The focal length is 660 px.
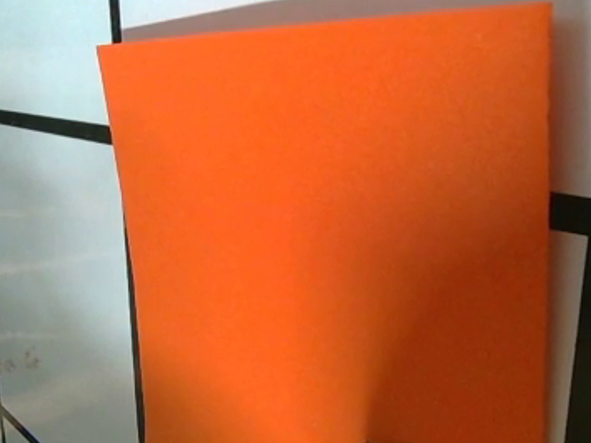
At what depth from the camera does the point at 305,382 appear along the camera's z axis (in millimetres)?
101

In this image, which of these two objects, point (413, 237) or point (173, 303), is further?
point (173, 303)

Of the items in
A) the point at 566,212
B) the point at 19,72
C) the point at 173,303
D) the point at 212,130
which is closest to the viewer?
the point at 566,212

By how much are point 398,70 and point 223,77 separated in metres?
0.033

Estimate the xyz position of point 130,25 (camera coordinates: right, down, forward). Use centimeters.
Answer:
(-3.1, -3.7, 12.8)

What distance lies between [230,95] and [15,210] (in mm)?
112

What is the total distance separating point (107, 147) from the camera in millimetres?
142

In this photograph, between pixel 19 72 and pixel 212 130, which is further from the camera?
pixel 19 72

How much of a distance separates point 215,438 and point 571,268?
0.264 feet

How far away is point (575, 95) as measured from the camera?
6.5 cm

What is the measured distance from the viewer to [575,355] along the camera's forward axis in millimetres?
69

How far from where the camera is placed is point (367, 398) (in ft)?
0.301

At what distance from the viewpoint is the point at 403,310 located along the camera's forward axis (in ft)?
0.275

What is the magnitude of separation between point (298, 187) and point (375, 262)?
16mm

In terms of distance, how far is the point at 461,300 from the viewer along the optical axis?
7.7cm

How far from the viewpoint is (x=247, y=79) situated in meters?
0.098

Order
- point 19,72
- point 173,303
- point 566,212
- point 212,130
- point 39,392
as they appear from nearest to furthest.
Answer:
point 566,212 < point 212,130 < point 173,303 < point 19,72 < point 39,392

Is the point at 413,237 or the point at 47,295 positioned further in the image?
the point at 47,295

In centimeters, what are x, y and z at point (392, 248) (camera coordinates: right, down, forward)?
(1.2, 0.3, 8.3)

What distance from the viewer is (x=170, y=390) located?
5.28 inches

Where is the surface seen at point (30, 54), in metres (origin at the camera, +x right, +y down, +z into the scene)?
(-0.063, -0.040, 0.164)

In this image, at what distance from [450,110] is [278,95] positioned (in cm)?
2.8
